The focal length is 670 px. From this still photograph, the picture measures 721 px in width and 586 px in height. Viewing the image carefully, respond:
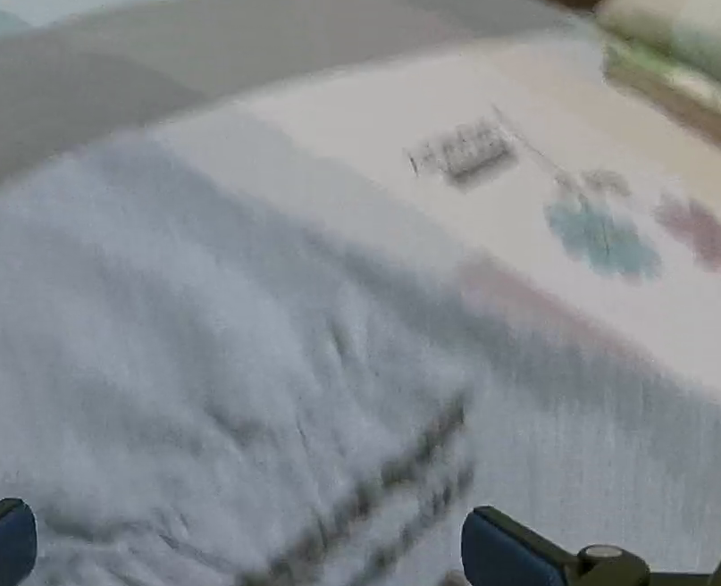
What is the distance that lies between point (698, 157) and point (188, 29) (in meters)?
0.436

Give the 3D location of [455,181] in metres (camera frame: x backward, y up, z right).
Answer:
(-0.364, 0.062, 0.053)

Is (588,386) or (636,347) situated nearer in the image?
(588,386)

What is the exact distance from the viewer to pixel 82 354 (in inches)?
7.41

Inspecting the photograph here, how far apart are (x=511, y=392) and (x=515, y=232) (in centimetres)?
13.1

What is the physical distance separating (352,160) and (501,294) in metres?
0.118

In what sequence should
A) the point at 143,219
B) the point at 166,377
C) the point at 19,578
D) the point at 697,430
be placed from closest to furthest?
the point at 19,578, the point at 166,377, the point at 697,430, the point at 143,219

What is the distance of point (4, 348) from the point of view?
0.608 ft

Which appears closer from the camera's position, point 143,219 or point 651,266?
point 143,219

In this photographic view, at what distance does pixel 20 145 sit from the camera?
317mm

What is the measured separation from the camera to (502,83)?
1.714ft

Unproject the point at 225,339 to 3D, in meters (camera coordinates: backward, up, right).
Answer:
(-0.197, -0.014, -0.041)

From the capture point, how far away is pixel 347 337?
202mm

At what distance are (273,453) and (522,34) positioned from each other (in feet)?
2.132

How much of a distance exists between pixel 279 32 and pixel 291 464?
1.485 ft

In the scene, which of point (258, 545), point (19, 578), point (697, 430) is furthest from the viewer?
point (697, 430)

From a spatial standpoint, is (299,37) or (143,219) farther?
(299,37)

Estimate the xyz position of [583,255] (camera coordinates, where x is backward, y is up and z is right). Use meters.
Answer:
(-0.332, 0.021, 0.117)

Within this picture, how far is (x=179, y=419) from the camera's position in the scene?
17.0 centimetres

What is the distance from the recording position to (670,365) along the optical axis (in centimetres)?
27.3

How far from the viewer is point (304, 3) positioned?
2.068 ft

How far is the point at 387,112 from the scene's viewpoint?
0.419 meters

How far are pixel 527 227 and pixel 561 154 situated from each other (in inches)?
4.55
